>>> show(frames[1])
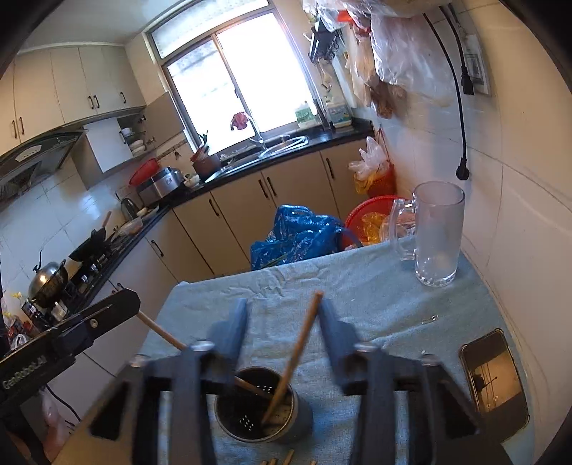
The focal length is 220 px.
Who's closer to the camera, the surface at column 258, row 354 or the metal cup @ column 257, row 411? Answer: the metal cup @ column 257, row 411
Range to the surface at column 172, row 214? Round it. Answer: around 1.4 m
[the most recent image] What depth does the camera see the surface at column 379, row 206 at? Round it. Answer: around 0.8 m
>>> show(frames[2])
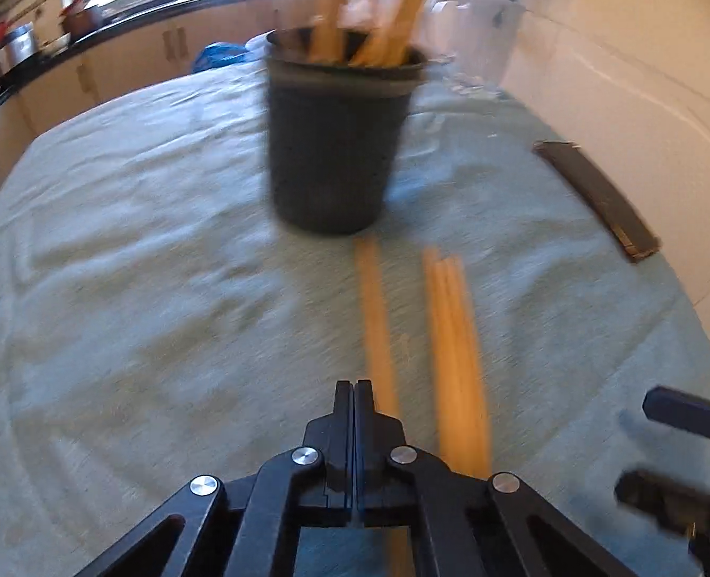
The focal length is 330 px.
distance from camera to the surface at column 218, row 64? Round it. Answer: around 0.6 m
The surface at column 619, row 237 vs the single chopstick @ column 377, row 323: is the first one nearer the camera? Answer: no
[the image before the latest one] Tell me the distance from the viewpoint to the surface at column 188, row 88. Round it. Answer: around 1.5 m
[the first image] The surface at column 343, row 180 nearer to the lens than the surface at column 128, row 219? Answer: yes
